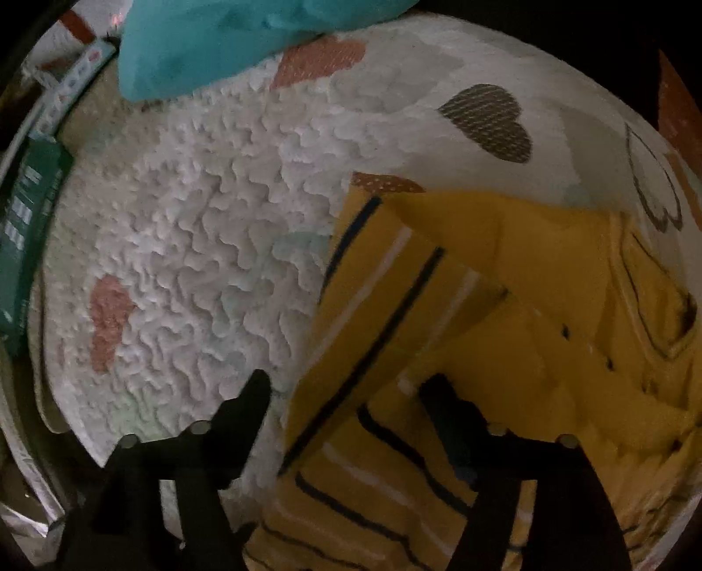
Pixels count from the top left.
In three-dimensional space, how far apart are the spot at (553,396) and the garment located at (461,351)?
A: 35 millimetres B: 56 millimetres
B
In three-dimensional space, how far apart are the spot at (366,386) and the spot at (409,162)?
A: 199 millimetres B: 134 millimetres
B
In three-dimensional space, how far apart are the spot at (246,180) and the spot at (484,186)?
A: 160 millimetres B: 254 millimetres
A
